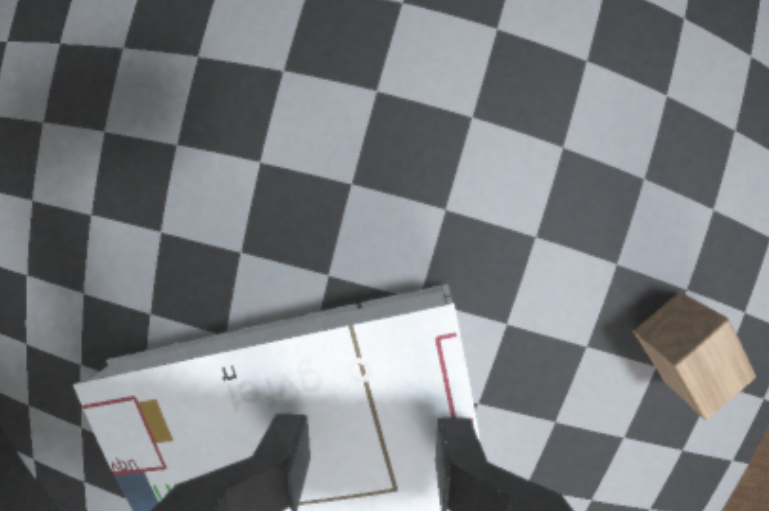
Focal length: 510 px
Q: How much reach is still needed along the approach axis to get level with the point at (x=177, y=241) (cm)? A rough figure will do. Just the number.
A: 3
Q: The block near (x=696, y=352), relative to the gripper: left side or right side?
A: right
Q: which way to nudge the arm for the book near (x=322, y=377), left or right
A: left
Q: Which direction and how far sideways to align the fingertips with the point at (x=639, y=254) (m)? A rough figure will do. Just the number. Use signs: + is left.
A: -0.10
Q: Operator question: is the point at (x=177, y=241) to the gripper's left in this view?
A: Yes.
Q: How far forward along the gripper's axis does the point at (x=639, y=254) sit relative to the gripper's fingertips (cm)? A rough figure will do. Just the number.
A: 3
